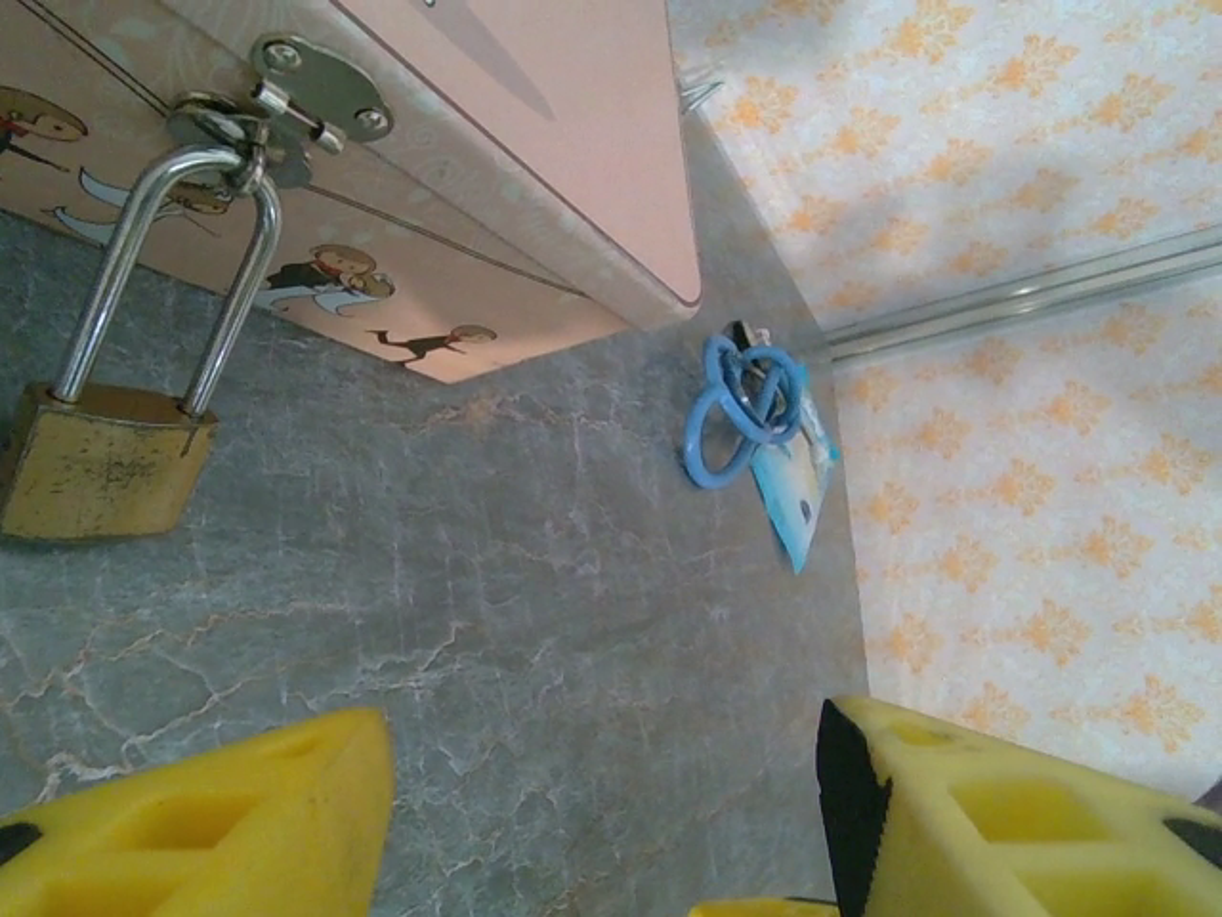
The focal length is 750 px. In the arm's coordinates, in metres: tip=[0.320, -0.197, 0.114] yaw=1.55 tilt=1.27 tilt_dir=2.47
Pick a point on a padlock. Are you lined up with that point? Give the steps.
Padlock: at (96, 461)
Spot straight below the gripper: (130, 756)
Offset right in the image ≈ -0.029 m
Offset up in the image ≈ 0.044 m
Image right, in the arm's axes = (cos(yaw), sin(yaw)) = (cos(1.55), sin(1.55)) = (0.021, 1.000)
Image up, in the arm's axes = (-sin(yaw), cos(yaw)) = (-1.000, 0.021)
Move = offset right · image right + offset up · image up = -0.029 · (0.021, 1.000) + 0.044 · (-1.000, 0.021) = (-0.045, -0.028) m
Target = tip + move = (0.320, -0.197) + (-0.045, -0.028) = (0.275, -0.225) m
Length of the move = √((-0.045)² + (-0.028)²) = 0.053 m
Lined up (within 0.02 m)? 0.053 ≥ 0.02, so no
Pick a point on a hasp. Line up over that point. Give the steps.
Hasp: at (308, 86)
Spot straight below the gripper: (130, 756)
Offset right in the image ≈ -0.041 m (measured in the arm's xy plane; from this camera angle, the point appears right of the landing spot)
Offset up in the image ≈ 0.087 m
Image right, in the arm's axes = (cos(yaw), sin(yaw)) = (cos(1.55), sin(1.55)) = (0.021, 1.000)
Image up, in the arm's axes = (-sin(yaw), cos(yaw)) = (-1.000, 0.021)
Move = offset right · image right + offset up · image up = -0.041 · (0.021, 1.000) + 0.087 · (-1.000, 0.021) = (-0.088, -0.039) m
Target = tip + move = (0.320, -0.197) + (-0.088, -0.039) = (0.232, -0.236) m
Length of the move = √((-0.088)² + (-0.039)²) = 0.096 m
Lined up before moving (within 0.02 m)? 0.096 ≥ 0.02, so no
